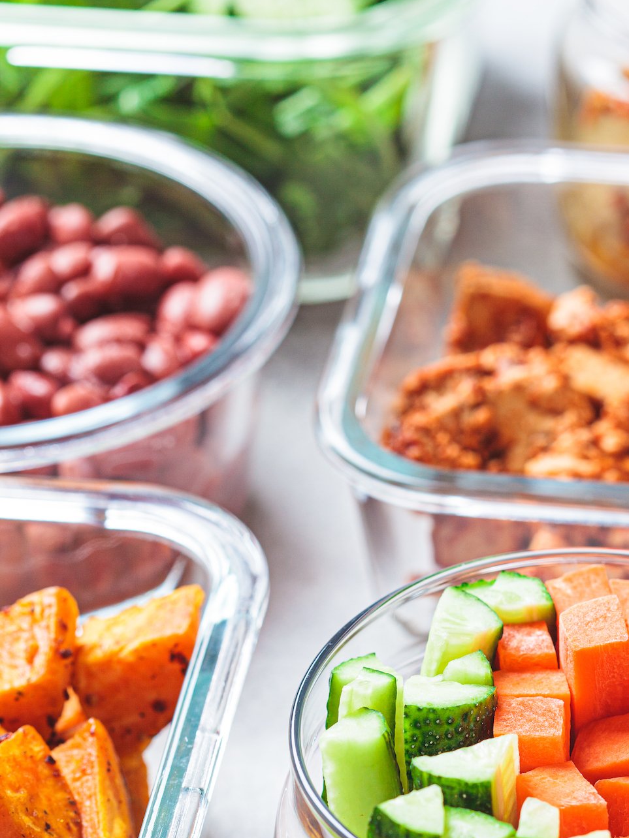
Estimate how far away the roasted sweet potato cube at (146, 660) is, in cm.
60.4
